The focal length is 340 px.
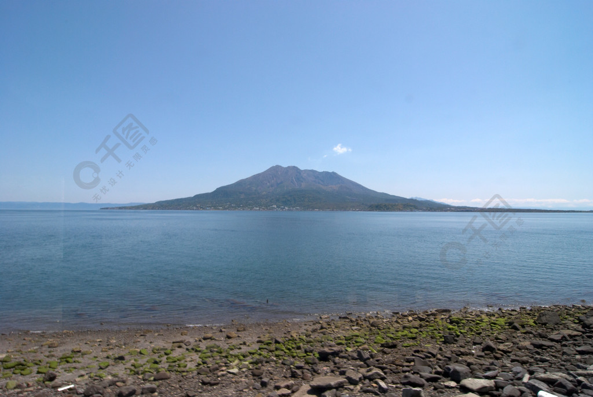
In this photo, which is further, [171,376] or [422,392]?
[171,376]

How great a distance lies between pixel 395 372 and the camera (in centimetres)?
867

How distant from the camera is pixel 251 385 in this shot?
8344 mm

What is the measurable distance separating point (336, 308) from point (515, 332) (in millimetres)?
8465

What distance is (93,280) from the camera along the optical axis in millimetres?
24766

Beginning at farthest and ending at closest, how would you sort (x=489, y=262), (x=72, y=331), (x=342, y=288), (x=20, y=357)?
(x=489, y=262) > (x=342, y=288) > (x=72, y=331) > (x=20, y=357)

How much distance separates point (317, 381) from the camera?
8070 mm

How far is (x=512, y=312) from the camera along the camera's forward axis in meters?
16.5

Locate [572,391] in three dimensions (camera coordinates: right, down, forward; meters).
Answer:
(5.71, 3.99, 6.94)

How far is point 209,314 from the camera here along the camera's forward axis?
1714cm

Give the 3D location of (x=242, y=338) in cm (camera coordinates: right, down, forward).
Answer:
(-212, 552, 1326)

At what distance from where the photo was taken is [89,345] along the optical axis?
12.6 metres

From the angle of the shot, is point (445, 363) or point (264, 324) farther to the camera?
point (264, 324)

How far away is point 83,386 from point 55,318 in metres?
10.1

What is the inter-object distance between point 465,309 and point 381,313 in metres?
4.53

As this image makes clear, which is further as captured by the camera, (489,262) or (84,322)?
(489,262)

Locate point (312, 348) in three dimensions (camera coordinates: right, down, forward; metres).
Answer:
(0.53, 5.03, 11.25)

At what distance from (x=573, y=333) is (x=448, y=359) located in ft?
18.0

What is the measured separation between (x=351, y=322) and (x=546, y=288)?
16.4 metres

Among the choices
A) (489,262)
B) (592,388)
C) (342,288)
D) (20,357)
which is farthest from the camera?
(489,262)

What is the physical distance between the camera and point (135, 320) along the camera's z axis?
16.2 meters

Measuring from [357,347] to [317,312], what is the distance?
6.61 meters

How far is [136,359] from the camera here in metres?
10.7
